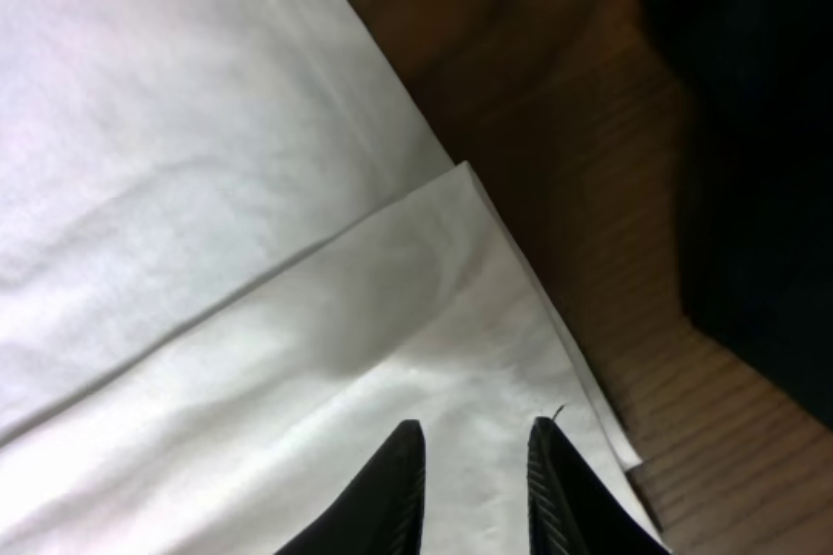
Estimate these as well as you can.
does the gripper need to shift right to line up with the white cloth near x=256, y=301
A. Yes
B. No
B

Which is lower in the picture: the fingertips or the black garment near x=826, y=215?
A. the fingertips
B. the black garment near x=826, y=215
A

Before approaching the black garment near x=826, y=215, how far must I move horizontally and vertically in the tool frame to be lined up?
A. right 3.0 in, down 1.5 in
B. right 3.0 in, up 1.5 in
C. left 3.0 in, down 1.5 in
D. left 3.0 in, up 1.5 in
B

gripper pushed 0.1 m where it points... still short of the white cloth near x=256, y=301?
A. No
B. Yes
A

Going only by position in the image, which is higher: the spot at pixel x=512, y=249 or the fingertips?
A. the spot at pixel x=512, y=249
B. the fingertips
A

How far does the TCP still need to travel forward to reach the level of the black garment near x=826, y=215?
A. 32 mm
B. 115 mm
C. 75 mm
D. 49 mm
A

